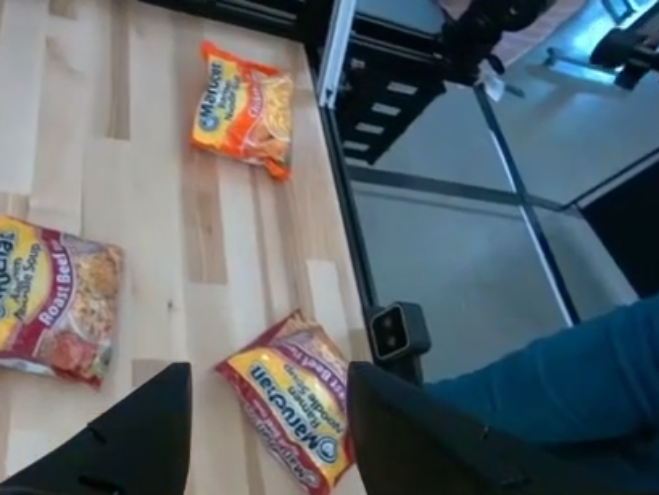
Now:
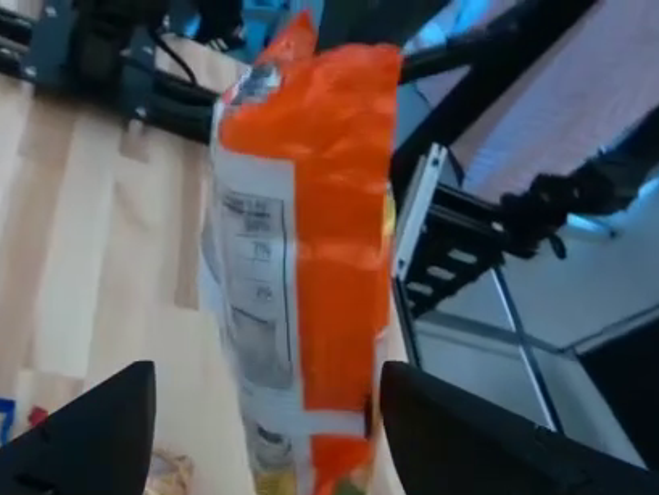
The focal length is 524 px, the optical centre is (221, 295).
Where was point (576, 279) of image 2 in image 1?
[585, 136]
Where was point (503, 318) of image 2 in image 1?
[504, 180]
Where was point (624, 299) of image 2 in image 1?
[638, 151]
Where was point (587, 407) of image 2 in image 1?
[590, 260]
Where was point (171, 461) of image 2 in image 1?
[102, 246]
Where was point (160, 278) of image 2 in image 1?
[93, 116]
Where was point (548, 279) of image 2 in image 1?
[554, 138]
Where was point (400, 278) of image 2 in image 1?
[329, 107]
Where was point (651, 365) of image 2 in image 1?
[653, 209]
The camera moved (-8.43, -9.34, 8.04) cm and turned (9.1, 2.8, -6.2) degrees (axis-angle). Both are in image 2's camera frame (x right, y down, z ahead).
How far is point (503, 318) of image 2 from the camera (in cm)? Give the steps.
Same point in image 1: (504, 180)
Lens distortion: small
With the camera's turn undone = (504, 180) rotated by (-9.1, -2.8, 6.2) degrees = (473, 295)
Parallax in x = 473 − 503 = -30 px
Pixels from centre = 473 − 221 = 252 px
Depth = (focal length × move right − pixels from centre × move ahead) / parallax = (524 × (-8.43) − 252 × 8.04) / (-30) = (-4417.32 − 2026.08) / (-30) = -6443.4 / (-30) = 214.8 cm
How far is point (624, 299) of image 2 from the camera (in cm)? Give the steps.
Same point in image 1: (638, 151)
Lens distortion: too large to triangulate
Depth by eye ≈ 274.8 cm
